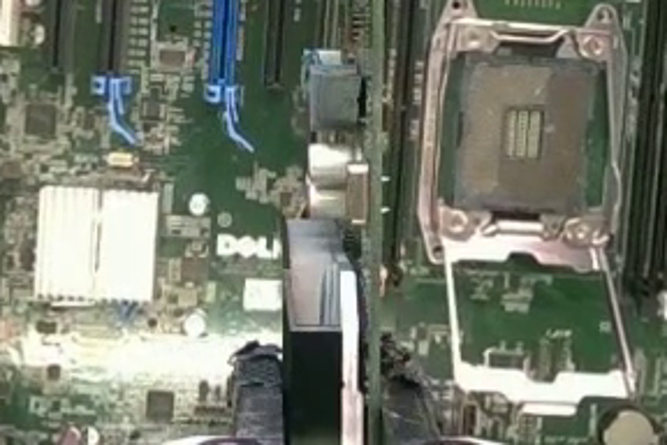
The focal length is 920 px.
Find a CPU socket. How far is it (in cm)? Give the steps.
Location: (522, 117)
Endpoints: (514, 254), (529, 25)
Size in the image = sqrt((529 - 514)^2 + (254 - 25)^2) = 229 px
Physical size ≈ 8.6 cm
Distance = focal length * physical size / size in the image = 920 * 8.6 / 229 = 34.6 cm
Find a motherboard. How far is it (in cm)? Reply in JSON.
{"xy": [147, 17], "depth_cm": 34.3}
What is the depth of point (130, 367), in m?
0.347
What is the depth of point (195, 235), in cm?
34.6
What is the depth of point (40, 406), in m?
0.347
